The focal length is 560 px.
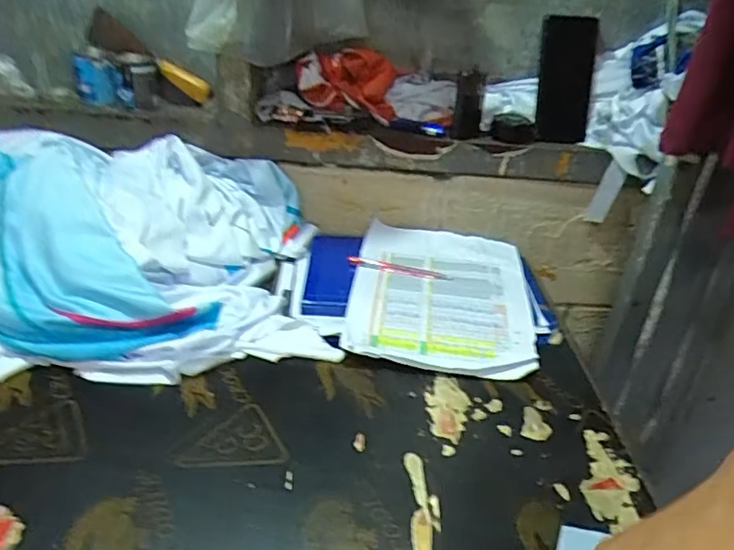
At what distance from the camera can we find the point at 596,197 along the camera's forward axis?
809mm

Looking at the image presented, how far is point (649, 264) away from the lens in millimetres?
767

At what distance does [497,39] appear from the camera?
0.752 metres

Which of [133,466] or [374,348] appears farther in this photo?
[374,348]

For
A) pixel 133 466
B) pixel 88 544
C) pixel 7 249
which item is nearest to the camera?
pixel 88 544

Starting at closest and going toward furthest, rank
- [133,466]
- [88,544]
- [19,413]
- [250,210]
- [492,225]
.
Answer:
1. [88,544]
2. [133,466]
3. [19,413]
4. [250,210]
5. [492,225]

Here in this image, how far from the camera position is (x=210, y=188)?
0.731 metres

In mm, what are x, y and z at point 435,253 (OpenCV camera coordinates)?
(95, -29, 772)

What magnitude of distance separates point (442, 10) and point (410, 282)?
1.190ft

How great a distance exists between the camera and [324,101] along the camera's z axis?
777 millimetres

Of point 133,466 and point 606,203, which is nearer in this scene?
point 133,466

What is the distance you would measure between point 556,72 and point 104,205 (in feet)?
1.961

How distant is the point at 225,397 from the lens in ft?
1.818

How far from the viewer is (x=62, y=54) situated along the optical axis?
0.727 m

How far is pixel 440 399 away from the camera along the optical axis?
56.8 centimetres

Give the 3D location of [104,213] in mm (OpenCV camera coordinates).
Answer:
(-285, -67, 629)

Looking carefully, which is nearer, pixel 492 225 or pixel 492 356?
pixel 492 356

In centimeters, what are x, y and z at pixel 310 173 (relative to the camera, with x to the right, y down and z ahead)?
(-7.8, -13.9, 78.0)

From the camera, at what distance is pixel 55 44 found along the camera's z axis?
0.747m

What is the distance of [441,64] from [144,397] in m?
0.607

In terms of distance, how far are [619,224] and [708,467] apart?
449mm

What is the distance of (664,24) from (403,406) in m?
0.628

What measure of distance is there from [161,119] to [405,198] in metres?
0.338
